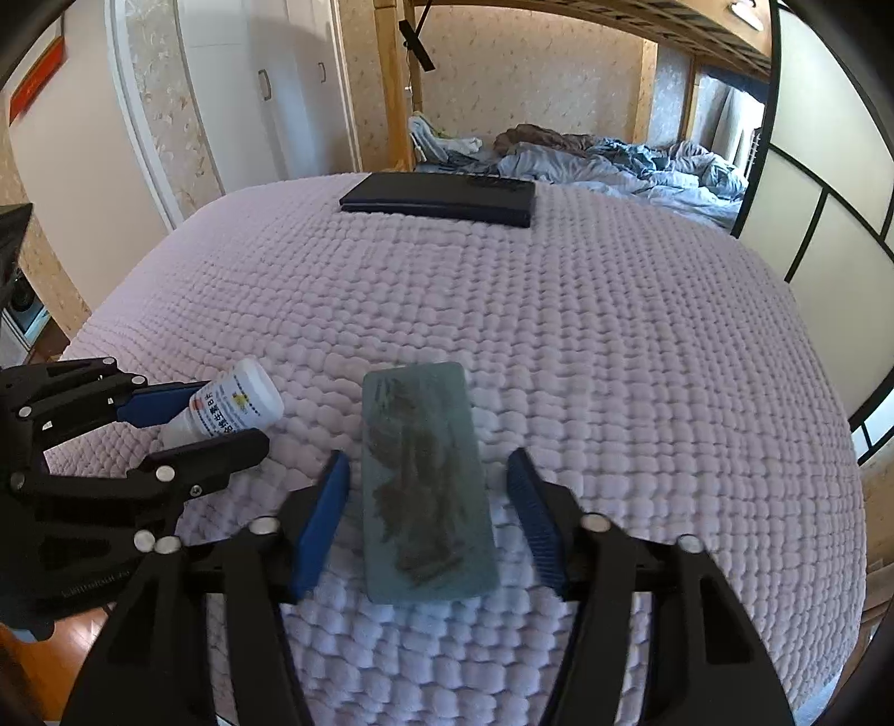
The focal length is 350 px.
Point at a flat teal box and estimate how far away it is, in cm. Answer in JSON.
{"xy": [424, 479], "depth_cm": 11.6}
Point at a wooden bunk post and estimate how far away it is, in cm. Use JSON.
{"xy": [390, 84], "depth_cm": 75.0}
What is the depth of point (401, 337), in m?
0.172
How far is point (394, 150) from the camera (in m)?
0.929
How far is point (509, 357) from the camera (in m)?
0.160
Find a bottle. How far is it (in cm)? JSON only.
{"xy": [241, 396], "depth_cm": 12.5}
